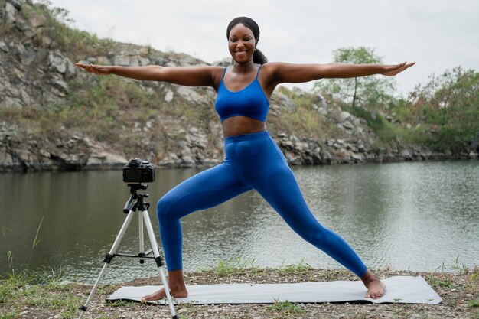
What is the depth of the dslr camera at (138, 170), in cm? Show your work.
Edges: (122, 170), (155, 170)
Physical size ≈ 23.2 cm
Size in pixels = 155 - 122 = 33 px
Focal length ≈ 490 px
Depth = focal length × physical size / size in pixels = 490 × 23.2 / 33 = 344.5 cm
